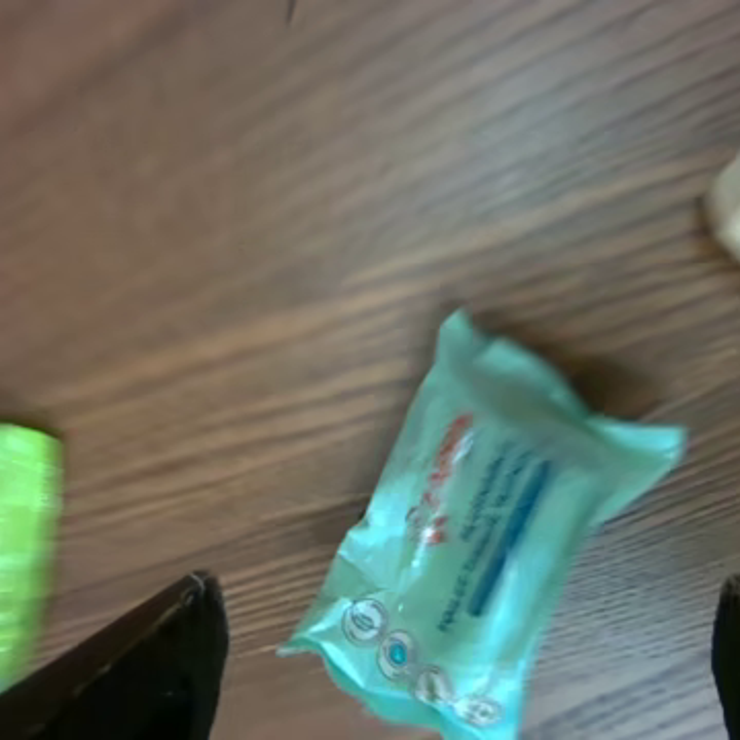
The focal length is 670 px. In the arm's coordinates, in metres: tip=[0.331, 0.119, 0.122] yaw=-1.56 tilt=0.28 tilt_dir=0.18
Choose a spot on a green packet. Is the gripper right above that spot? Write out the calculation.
Green packet: pixel (516, 469)
Spot straight below the gripper: (484, 434)
Error right in the image: about 0.009 m
Error up in the image: about -0.009 m
Image right, in the arm's axes = (cos(yaw), sin(yaw)) = (cos(-1.56), sin(-1.56)) = (0.011, -1.000)
Image up, in the arm's axes = (-sin(yaw), cos(yaw)) = (1.000, 0.011)
Move = error right * image right + error up * image up = 0.009 * (0.011, -1.000) + (-0.009) * (1.000, 0.011) = (-0.009, -0.009) m
Goal = tip + move = (0.331, 0.119) + (-0.009, -0.009) = (0.322, 0.110) m
Length of the move = sqrt((-0.009)^2 + (-0.009)^2) = 0.013 m
Lined up (within 0.02 m)? 0.013 < 0.02, so yes
